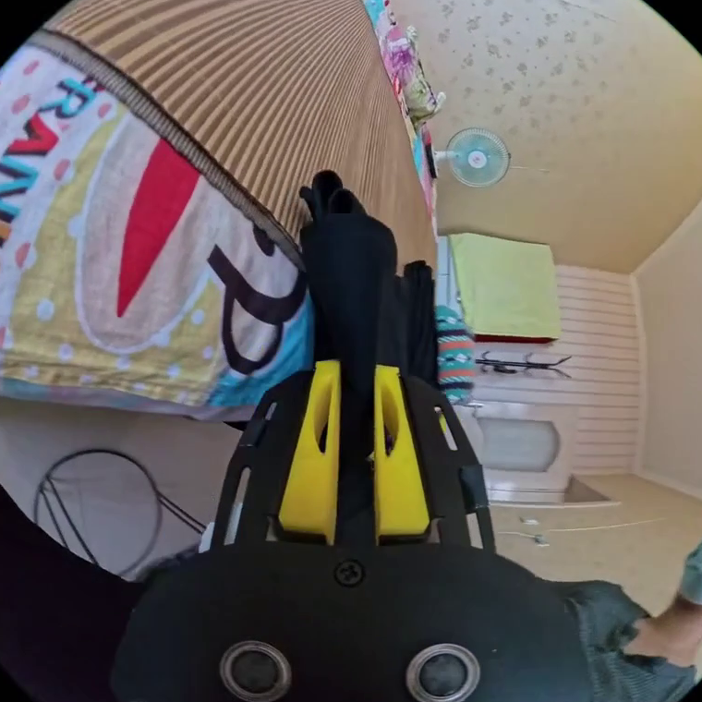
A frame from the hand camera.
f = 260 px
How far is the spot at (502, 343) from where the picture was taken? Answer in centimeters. Estimated at 195cm.
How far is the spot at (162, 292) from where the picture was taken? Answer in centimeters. Estimated at 9cm.
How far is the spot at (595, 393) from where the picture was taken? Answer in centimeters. Estimated at 164cm.
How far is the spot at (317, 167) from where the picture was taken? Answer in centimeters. Estimated at 21cm.
